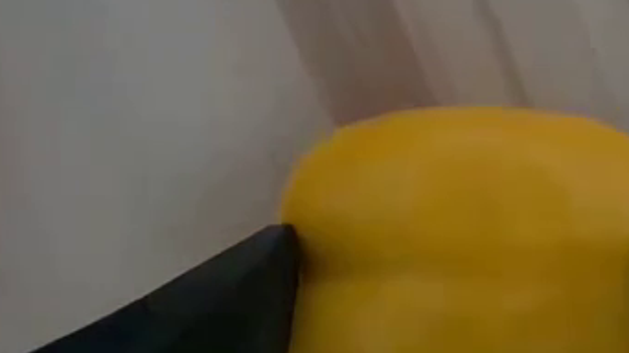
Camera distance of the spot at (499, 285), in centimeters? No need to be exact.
10

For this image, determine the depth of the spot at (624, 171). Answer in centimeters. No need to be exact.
10

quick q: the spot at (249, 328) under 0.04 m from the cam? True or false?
False.

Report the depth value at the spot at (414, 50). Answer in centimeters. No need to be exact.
14

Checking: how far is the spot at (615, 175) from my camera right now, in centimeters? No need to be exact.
10

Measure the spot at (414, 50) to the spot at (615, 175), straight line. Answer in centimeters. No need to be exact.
6

